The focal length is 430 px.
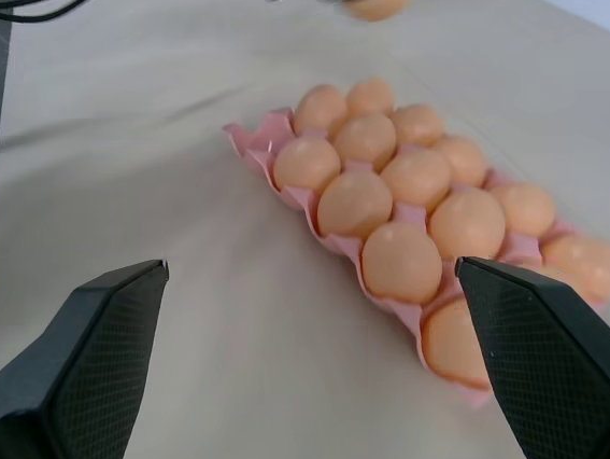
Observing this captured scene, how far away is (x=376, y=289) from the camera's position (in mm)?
214

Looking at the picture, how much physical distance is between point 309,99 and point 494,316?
0.826 ft

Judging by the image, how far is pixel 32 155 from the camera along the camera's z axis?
0.308m

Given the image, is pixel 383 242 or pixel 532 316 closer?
pixel 532 316

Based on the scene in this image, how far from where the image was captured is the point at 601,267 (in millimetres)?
217

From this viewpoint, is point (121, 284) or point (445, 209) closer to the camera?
point (121, 284)

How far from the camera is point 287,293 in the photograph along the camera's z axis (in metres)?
0.243

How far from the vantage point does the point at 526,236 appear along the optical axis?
23.7 centimetres

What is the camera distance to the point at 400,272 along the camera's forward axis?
0.205 meters

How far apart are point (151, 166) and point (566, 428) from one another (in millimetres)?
297

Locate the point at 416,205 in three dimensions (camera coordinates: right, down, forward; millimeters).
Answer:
(65, -14, 248)

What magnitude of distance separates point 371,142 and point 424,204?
5.6 cm

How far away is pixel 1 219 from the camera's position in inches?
10.35

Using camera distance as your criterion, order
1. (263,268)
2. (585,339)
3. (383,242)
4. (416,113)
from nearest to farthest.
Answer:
1. (585,339)
2. (383,242)
3. (263,268)
4. (416,113)

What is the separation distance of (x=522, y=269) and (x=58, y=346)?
8.8 centimetres

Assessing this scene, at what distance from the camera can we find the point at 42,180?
0.290m

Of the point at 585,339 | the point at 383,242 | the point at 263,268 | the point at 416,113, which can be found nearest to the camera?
the point at 585,339

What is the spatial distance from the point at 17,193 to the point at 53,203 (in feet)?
0.092

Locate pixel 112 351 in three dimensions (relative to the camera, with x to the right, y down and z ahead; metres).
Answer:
(-0.033, 0.021, 0.070)

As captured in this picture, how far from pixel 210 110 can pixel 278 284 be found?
0.631 feet

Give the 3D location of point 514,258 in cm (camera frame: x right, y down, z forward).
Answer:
(11.1, 1.5, 22.6)

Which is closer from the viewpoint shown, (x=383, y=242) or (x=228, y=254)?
(x=383, y=242)

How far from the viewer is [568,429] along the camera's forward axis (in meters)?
0.065
